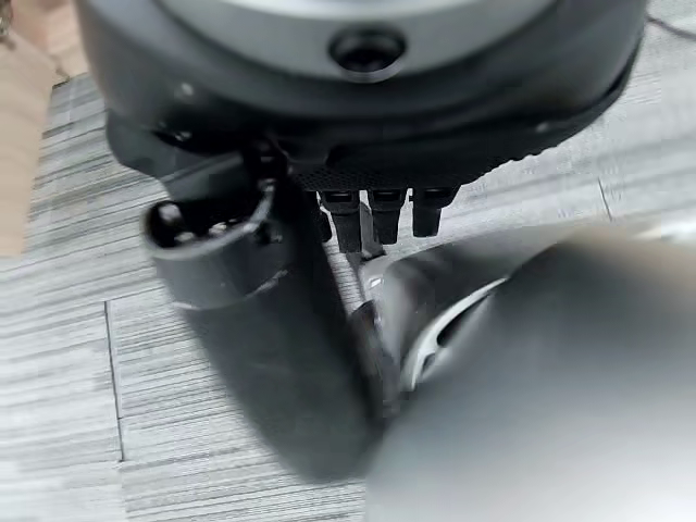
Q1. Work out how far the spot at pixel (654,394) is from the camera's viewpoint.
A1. 0.071 m

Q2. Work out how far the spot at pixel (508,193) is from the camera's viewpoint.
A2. 0.524 m

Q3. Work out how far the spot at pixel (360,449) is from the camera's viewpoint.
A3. 0.094 m

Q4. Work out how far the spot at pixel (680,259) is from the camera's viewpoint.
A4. 0.087 m

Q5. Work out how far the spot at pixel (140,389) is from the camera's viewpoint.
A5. 0.595 m

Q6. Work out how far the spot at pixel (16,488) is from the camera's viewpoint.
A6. 0.621 m

